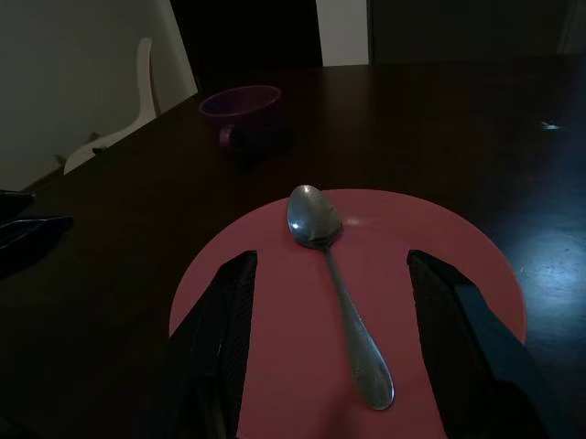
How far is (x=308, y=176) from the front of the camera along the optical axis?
38.6cm

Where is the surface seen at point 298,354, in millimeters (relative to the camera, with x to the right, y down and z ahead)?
(2, 77, 203)

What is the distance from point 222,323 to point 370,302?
16.5 cm

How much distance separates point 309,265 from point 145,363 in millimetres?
121

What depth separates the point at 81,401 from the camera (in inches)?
8.28

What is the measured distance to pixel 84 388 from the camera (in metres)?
0.22

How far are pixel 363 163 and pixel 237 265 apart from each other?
1.021 ft

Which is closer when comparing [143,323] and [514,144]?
[143,323]

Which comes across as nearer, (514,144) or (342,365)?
(342,365)

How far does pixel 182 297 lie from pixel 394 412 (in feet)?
0.47

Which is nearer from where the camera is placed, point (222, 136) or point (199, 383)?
point (199, 383)

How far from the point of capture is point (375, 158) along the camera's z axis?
15.46 inches

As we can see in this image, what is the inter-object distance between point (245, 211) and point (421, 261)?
0.26m

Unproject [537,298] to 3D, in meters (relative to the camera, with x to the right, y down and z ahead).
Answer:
(0.143, 0.049, 0.217)

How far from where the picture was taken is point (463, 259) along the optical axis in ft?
0.77

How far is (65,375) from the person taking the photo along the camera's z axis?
22.6 centimetres

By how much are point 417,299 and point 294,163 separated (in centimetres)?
32.4

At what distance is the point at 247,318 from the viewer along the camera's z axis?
0.09m

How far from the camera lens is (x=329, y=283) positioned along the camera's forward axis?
24.4 cm

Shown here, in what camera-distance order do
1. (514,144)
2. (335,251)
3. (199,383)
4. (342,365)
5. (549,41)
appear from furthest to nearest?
(549,41)
(514,144)
(335,251)
(342,365)
(199,383)

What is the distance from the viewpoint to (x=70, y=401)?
0.21 metres

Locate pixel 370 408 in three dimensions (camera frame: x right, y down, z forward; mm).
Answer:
(35, 91, 172)

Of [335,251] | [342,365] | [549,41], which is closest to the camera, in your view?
[342,365]
